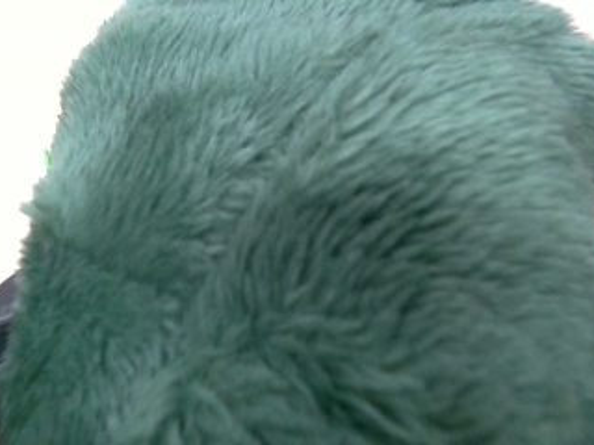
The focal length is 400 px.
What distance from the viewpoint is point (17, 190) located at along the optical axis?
0.119m

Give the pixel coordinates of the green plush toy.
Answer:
(322, 241)

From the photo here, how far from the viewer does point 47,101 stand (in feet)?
0.417

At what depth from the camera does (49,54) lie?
133 mm

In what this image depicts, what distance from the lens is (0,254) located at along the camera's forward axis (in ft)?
0.368

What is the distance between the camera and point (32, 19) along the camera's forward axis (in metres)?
0.138

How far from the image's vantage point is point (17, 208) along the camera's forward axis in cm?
11.6
